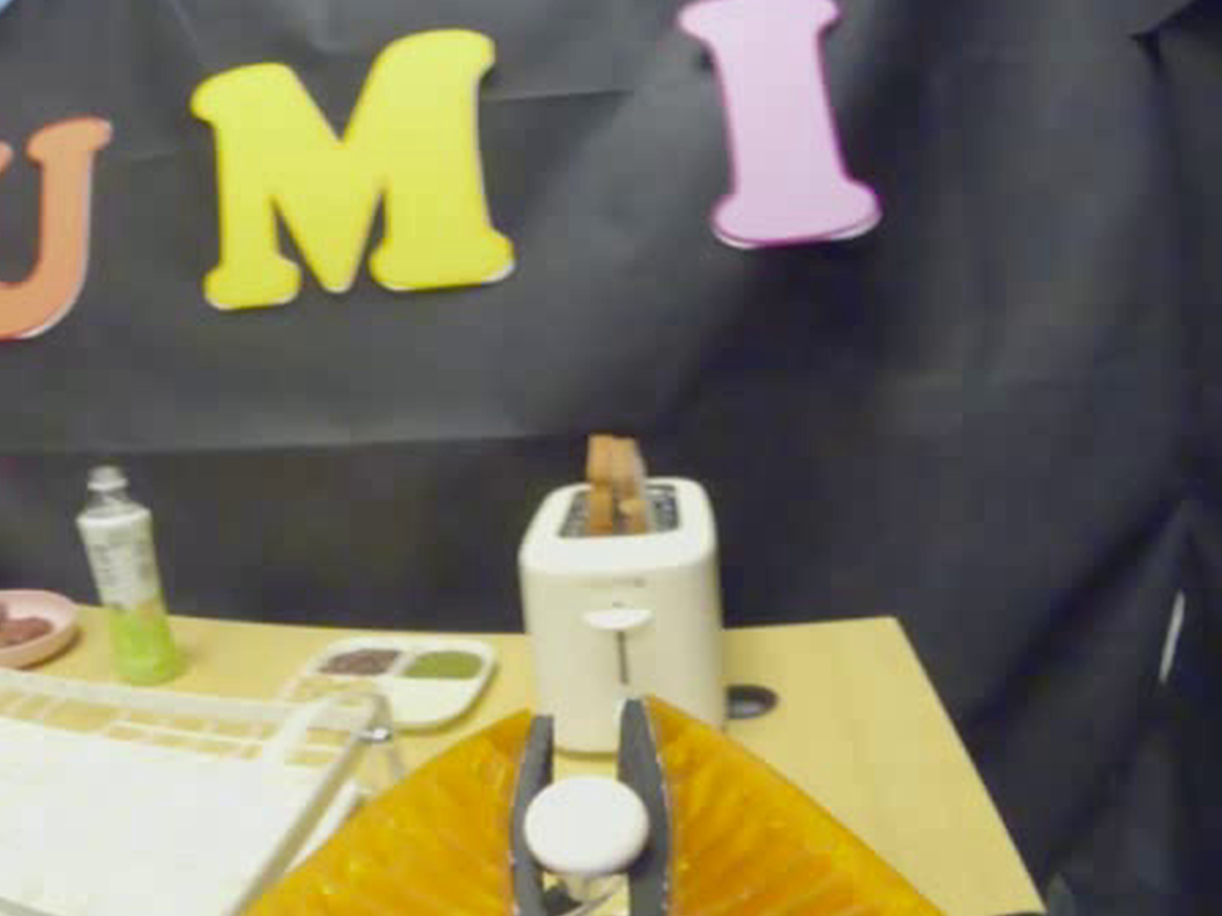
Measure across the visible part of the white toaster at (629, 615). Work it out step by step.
Real span ≈ 12.4 cm
Edge pixels: (525, 623), (721, 609)
Span in pixels = √((721 − 525)² + (623 − 609)²) = 196 px
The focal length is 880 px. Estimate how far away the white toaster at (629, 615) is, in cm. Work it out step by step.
Distance = focal length × real span / span in pixels = 880 × 12.4 / 196 = 55.7 cm
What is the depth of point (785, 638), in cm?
75.3
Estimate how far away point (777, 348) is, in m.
0.863
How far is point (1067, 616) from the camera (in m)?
0.825
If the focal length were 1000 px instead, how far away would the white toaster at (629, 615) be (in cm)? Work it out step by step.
Distance = focal length × real span / span in pixels = 1000 × 12.4 / 196 = 63.3 cm
